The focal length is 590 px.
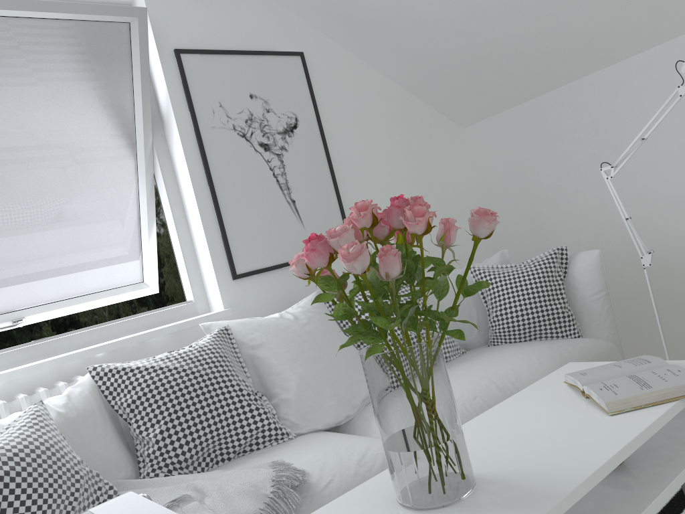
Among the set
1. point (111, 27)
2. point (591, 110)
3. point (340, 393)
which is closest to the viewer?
point (340, 393)

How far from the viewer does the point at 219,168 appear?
2.71m

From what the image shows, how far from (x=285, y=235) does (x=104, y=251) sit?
843 mm

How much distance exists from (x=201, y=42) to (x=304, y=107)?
1.94ft

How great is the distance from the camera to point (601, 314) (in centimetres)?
259

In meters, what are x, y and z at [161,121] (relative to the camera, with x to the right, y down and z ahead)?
(-0.83, -0.62, 2.73)

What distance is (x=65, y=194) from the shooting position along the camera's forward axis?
8.40ft

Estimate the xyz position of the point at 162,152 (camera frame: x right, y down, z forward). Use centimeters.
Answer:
(-82, -48, 271)

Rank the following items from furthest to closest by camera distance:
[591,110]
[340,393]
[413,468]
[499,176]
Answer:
[499,176] > [591,110] > [340,393] > [413,468]

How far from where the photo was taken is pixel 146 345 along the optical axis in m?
2.40

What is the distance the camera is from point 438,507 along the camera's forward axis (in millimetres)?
1102

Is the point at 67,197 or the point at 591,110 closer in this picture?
the point at 67,197

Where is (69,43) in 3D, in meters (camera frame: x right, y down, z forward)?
(-1.09, -0.85, 2.36)

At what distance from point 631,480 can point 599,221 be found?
2201mm

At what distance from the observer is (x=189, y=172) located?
8.63 ft

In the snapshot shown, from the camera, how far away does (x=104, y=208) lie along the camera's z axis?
270cm

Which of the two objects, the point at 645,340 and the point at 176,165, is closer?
the point at 176,165

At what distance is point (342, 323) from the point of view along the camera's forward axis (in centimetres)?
249

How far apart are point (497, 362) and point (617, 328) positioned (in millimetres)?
647

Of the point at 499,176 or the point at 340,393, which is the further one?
the point at 499,176

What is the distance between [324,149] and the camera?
10.2ft

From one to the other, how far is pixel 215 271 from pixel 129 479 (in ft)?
3.36

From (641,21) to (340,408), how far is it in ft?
7.32
